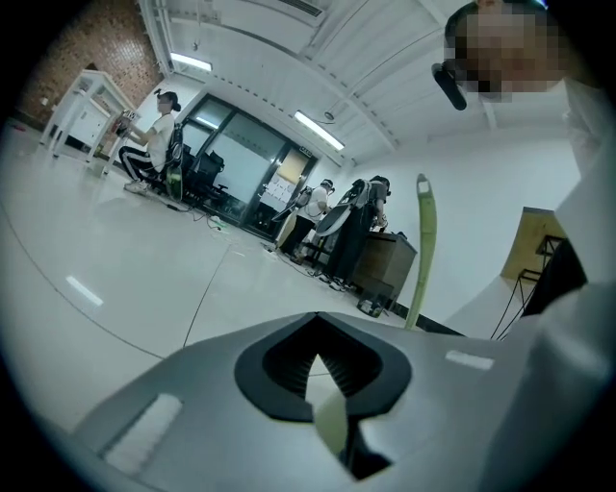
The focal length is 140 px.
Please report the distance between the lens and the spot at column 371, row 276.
135.3 cm.

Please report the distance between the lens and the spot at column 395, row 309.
137.7 cm.

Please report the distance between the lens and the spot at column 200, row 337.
21.0 cm.

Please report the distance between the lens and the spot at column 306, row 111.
253.1 cm.

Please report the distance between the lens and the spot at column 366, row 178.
282.8 cm.

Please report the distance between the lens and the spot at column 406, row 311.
126.7 cm.

